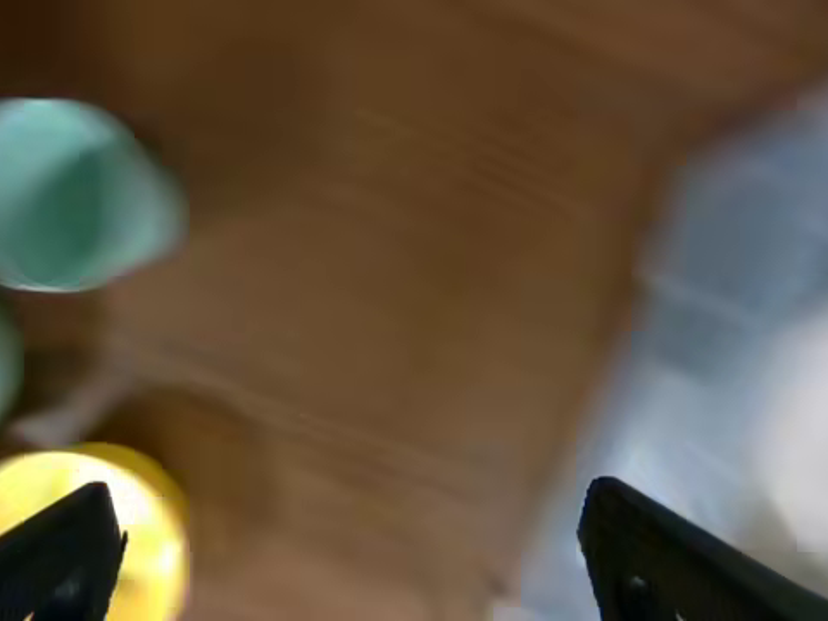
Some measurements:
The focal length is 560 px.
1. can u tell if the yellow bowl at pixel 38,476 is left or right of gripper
left
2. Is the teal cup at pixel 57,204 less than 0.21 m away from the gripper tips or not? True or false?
false
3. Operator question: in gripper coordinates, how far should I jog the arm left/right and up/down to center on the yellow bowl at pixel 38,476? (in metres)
left 0.184 m; down 0.155 m
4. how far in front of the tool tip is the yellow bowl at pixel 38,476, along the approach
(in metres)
~0.176 m
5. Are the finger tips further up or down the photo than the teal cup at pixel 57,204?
down
